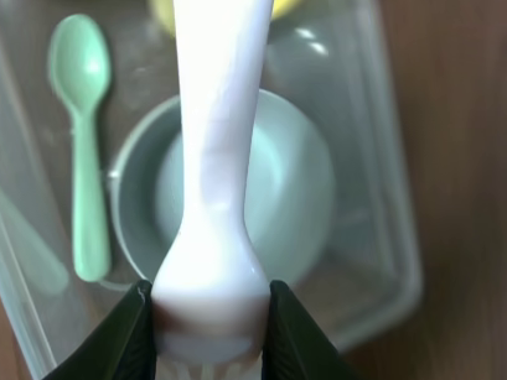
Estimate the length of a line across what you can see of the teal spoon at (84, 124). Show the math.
Real span: about 16.3 cm
Edges: (74, 15), (100, 278)
Span in the image = sqrt((100 - 74)^2 + (278 - 15)^2) = 264 px
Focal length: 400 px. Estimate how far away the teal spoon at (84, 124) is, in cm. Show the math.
Distance = focal length * real span / span in the image = 400 * 16.3 / 264 = 24.7 cm
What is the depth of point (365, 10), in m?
0.29
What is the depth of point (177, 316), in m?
0.09
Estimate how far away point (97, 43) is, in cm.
24.6
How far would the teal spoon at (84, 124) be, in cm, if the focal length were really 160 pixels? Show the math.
Distance = focal length * real span / span in the image = 160 * 16.3 / 264 = 9.9 cm
